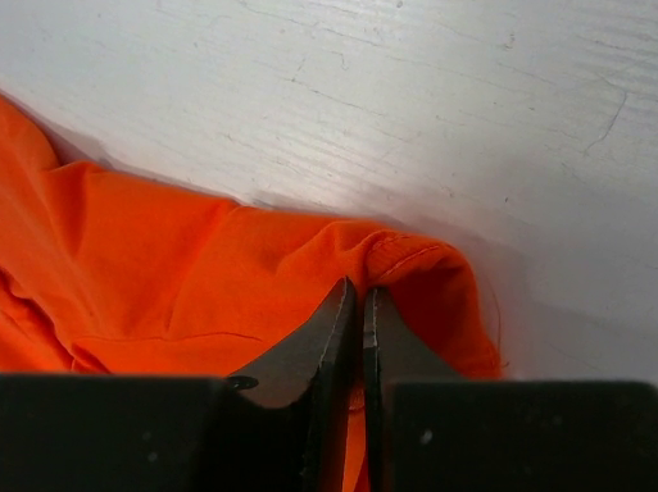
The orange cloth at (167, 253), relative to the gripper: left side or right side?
left

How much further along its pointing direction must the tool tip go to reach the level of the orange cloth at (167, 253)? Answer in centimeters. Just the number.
5

